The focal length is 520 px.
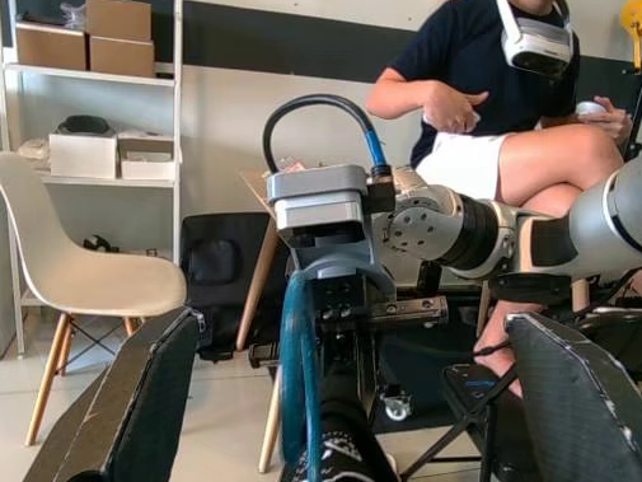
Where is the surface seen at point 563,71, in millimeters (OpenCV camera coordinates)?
(526, -366, 1123)

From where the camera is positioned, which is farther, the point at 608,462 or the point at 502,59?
the point at 502,59

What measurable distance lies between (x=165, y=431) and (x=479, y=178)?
39.68 inches

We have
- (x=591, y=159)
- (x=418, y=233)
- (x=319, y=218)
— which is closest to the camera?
(x=319, y=218)

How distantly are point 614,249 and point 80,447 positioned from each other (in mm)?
366

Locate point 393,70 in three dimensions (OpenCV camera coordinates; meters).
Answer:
(0.155, -0.364, 1.113)

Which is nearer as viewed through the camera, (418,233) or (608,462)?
(608,462)

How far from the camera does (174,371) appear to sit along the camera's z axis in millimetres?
90

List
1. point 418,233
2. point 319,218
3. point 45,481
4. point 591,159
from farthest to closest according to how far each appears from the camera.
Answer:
point 591,159, point 418,233, point 319,218, point 45,481

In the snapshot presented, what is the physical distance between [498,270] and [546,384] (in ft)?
1.156

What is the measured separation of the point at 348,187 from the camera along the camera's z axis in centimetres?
27.3

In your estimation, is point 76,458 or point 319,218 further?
point 319,218

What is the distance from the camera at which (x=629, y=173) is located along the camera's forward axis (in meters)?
0.327

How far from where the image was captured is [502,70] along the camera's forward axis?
1102 mm

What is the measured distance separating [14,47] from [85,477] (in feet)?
6.078

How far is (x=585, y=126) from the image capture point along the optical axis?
3.166 ft

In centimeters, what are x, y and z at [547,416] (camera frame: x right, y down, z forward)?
(4.0, 3.1, 9.1)

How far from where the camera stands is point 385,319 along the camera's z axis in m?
0.337

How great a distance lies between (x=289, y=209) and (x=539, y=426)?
19.1 cm

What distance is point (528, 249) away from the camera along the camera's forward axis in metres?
0.409

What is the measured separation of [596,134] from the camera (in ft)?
3.132

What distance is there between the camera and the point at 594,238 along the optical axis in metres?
0.358

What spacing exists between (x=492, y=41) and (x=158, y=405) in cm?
116.9
